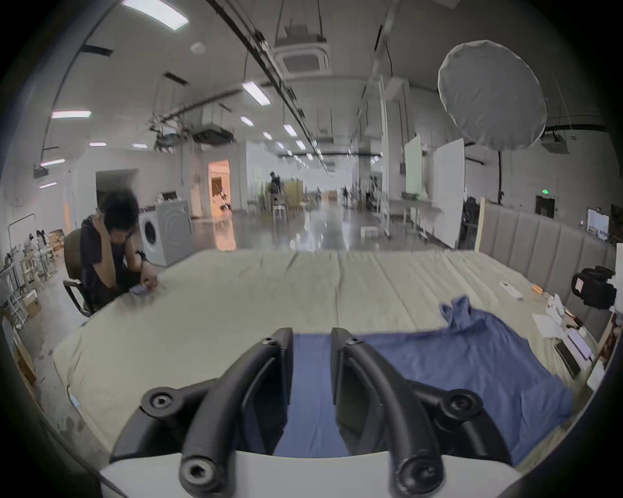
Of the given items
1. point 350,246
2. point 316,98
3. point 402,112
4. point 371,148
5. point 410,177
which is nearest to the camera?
point 350,246

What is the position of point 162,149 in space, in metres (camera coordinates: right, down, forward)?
(-5.640, -3.799, 4.795)

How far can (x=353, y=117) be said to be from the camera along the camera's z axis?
6.17 m

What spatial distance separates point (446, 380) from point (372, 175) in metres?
7.32

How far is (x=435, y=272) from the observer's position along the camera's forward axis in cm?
73.6

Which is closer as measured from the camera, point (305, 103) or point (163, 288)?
point (163, 288)

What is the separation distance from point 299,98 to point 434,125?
5101 mm

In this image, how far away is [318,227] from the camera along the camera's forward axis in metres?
4.27

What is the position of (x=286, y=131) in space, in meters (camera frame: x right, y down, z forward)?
(-1.038, -4.884, 6.603)

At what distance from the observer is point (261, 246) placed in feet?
10.09

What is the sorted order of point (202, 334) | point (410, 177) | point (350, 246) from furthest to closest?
point (410, 177) > point (350, 246) > point (202, 334)

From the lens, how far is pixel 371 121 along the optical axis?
571.2cm

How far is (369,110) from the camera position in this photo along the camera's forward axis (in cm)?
541.7

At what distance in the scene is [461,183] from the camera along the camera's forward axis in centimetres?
204.6

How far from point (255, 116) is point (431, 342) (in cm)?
814.1

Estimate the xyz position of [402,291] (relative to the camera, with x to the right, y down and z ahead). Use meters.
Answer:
(0.327, 0.153, 0.609)

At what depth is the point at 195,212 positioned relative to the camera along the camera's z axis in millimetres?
6276

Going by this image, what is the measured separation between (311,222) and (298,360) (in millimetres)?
4613

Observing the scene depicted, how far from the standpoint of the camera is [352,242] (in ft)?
10.03

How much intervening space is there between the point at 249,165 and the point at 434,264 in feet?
23.16

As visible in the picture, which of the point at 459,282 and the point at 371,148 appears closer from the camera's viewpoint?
the point at 459,282

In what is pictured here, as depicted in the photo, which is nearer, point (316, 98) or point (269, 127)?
point (316, 98)

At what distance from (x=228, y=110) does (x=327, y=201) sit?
5.29m
